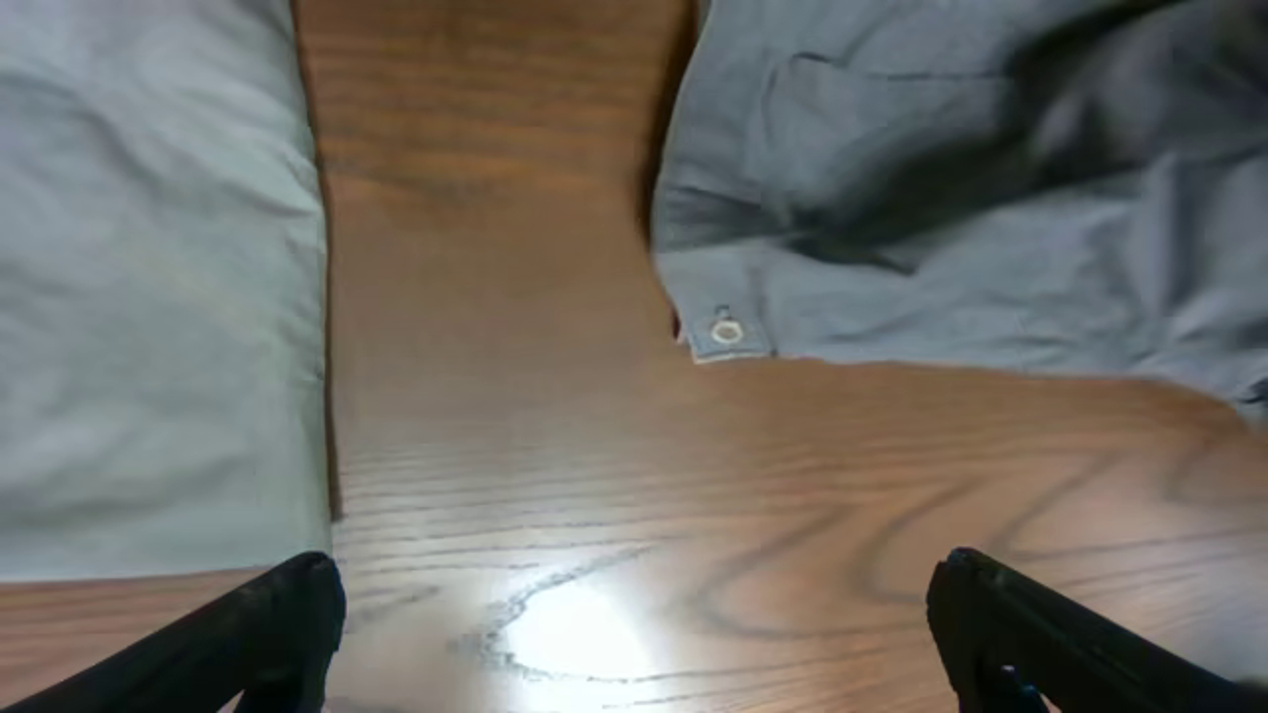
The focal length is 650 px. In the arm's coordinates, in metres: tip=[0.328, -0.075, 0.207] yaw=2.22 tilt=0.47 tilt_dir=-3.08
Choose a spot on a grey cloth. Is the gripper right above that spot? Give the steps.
Grey cloth: at (961, 187)
Going straight down, the gripper lands at: (511, 395)
Error right in the picture ≈ 0.222 m
Error up in the picture ≈ 0.104 m
Picture right, in the arm's axes = (cos(yaw), sin(yaw)) = (cos(2.22), sin(2.22)) = (-0.605, 0.797)
Picture up, in the arm's axes = (-sin(yaw), cos(yaw)) = (-0.797, -0.605)
Move = error right · picture right + error up · picture up = 0.222 · (-0.605, 0.797) + 0.104 · (-0.797, -0.605) = (-0.217, 0.114) m
Goal = tip + move = (0.328, -0.075) + (-0.217, 0.114) = (0.111, 0.039) m
Distance to move = √((-0.217)² + 0.114²) = 0.245 m
Lined up (within 0.02 m)? 0.245 ≥ 0.02, so no
